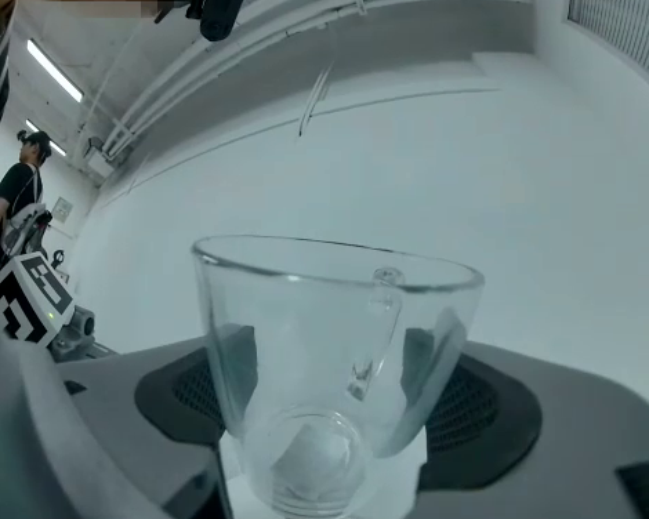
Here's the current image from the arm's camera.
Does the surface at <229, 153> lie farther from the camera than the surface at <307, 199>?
yes
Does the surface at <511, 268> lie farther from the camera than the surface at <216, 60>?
no
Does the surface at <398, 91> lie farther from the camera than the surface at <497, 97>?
yes
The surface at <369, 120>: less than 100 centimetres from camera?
yes
